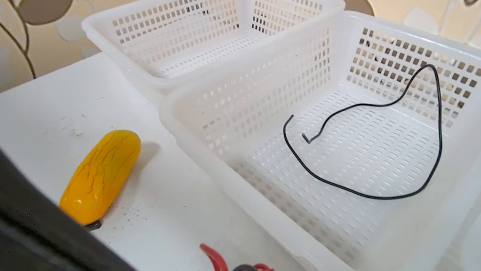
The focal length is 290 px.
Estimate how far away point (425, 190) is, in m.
0.34
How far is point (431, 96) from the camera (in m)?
0.40
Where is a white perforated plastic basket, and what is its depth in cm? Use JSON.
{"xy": [367, 246], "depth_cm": 29.4}
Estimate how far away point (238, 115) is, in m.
0.37
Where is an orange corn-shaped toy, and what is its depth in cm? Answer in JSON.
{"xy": [97, 180], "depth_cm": 31.4}
